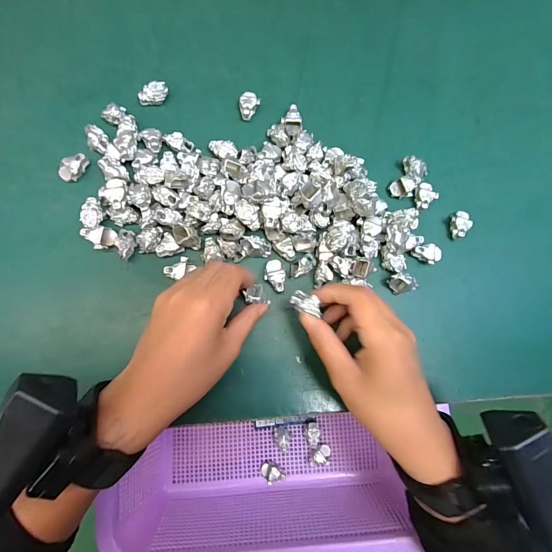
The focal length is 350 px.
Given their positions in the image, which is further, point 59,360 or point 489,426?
point 59,360

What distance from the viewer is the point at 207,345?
0.212m

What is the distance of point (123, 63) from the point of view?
31.5 cm

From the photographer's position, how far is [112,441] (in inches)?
7.86

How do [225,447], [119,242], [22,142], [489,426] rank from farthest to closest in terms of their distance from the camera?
[225,447], [22,142], [119,242], [489,426]

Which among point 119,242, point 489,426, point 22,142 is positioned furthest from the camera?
point 22,142

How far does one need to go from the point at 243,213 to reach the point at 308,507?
0.294m

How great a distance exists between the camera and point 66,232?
288 millimetres

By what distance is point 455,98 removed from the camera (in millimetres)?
330

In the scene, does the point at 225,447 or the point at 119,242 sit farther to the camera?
the point at 225,447

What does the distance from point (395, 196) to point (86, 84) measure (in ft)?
0.949

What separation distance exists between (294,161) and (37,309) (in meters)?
0.239

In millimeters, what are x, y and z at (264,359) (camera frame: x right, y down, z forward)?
(-9, 67, 280)

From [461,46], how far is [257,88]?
204mm

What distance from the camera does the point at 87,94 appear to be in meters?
0.305

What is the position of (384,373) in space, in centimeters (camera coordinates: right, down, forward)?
(6.5, 5.9, 20.9)

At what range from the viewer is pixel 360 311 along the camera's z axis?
0.219 metres

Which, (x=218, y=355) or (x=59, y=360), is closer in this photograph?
(x=218, y=355)

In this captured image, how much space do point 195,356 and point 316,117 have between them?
0.236 m

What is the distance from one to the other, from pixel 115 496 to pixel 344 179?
1.074 ft

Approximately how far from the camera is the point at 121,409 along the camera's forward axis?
0.669 ft

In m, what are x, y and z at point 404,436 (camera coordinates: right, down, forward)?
(0.076, 0.095, 0.207)

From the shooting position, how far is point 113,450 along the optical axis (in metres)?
0.200
